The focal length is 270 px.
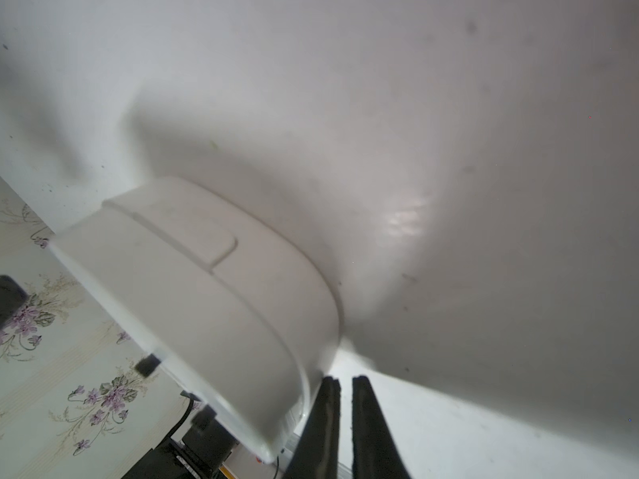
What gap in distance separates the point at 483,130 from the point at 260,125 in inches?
1.77

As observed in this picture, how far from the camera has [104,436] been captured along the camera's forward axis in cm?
58.0

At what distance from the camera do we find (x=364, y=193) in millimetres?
56

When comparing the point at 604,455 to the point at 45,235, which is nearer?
the point at 604,455

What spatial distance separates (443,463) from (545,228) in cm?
12.1

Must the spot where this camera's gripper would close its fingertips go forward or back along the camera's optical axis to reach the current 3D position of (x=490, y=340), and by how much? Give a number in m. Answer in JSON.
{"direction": "back", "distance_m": 0.035}

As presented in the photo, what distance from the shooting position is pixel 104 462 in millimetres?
581

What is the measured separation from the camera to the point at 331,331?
0.084 meters

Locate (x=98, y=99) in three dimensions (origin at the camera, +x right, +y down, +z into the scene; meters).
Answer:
(-0.076, -0.045, 0.099)

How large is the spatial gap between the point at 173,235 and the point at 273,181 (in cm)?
2.9

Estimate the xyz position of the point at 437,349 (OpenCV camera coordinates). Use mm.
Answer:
(33, 29, 74)

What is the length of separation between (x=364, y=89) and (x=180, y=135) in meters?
0.062

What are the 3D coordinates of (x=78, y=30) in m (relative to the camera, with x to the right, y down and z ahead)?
(-0.069, -0.056, 0.083)

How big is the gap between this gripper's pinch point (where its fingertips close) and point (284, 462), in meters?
0.432

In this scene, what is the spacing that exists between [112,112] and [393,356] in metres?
0.124

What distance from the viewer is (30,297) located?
1.686 ft

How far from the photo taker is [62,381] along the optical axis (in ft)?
1.773

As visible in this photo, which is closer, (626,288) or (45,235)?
(626,288)

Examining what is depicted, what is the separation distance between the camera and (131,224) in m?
0.076

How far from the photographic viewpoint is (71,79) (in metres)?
0.103

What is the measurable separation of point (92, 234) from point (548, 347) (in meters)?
0.112

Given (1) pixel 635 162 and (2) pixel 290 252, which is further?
(2) pixel 290 252

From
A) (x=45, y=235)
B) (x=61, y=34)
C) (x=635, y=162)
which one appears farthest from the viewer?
(x=45, y=235)

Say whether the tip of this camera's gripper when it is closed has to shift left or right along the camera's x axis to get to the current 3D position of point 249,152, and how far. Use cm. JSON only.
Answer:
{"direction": "left", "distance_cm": 2.6}

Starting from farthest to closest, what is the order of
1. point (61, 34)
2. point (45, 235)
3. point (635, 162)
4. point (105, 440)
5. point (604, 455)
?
1. point (105, 440)
2. point (45, 235)
3. point (61, 34)
4. point (604, 455)
5. point (635, 162)

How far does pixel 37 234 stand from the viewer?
0.518 metres

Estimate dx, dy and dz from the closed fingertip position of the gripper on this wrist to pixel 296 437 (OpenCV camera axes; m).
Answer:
(-0.030, 0.135, 0.177)
